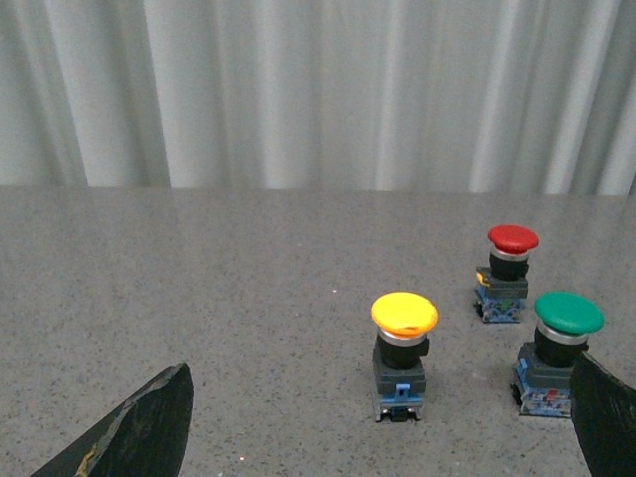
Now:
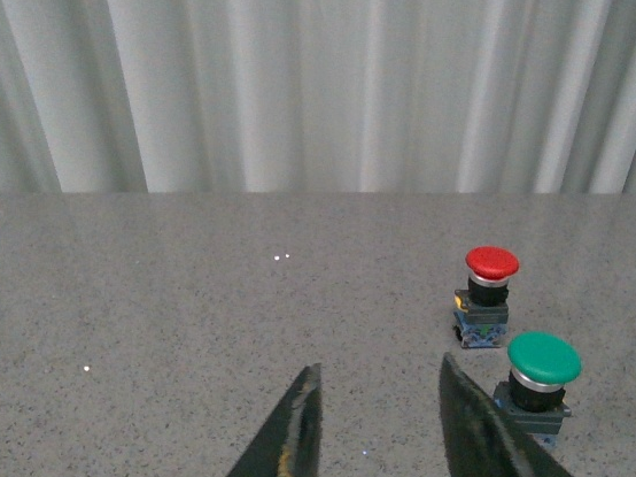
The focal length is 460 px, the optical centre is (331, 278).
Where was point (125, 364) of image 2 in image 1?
[161, 332]
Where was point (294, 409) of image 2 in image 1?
on the gripper
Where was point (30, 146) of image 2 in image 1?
[59, 142]
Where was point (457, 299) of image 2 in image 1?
[478, 275]
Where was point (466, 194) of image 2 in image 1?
[479, 194]
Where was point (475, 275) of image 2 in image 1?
[497, 249]
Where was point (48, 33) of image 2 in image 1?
[85, 33]
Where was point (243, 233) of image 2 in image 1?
[266, 224]
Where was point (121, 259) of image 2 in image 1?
[149, 243]
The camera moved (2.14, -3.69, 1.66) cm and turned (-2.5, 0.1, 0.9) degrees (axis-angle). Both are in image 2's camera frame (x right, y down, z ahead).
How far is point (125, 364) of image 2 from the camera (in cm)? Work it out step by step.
Match in image 1: (161, 332)
Lens distortion: small
Corrected for the turn = (161, 332) rotated by (2.5, -0.1, -0.9) degrees = (162, 314)
Shift in y = 314 - 364 = -50 px
Pixels from centre = 314 - 278 = 36 px
Depth = (focal length · move down - pixels from centre · move ahead) / shift = (460 · (-3.69) - 36 · 1.66) / (-50) = (-1697.4 - 59.76) / (-50) = -1757.16 / (-50) = 35.1 cm
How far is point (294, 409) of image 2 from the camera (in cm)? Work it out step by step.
Match in image 1: it moves with the camera, so can't triangulate
Estimated depth ≈ 8.0 cm
